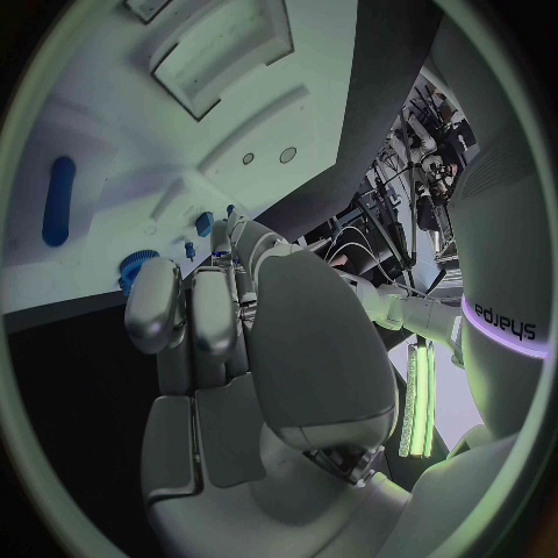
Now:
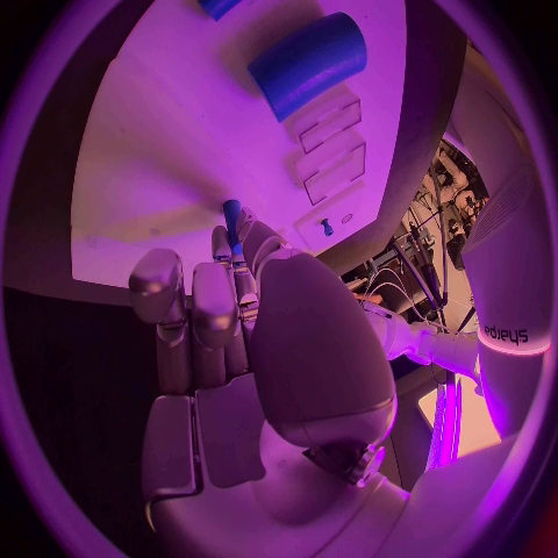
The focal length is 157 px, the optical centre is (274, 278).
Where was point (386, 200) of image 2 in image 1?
[348, 137]
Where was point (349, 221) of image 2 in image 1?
[294, 159]
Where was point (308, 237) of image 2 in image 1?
[231, 188]
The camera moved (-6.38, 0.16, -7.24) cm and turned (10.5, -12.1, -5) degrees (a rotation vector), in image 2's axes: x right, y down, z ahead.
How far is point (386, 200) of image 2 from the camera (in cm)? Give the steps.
Same point in image 1: (348, 137)
Lens distortion: too large to triangulate
Estimated depth ≈ 25.6 cm
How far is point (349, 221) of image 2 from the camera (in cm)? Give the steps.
Same point in image 1: (294, 159)
Lens distortion: too large to triangulate
Estimated depth ≈ 26.1 cm
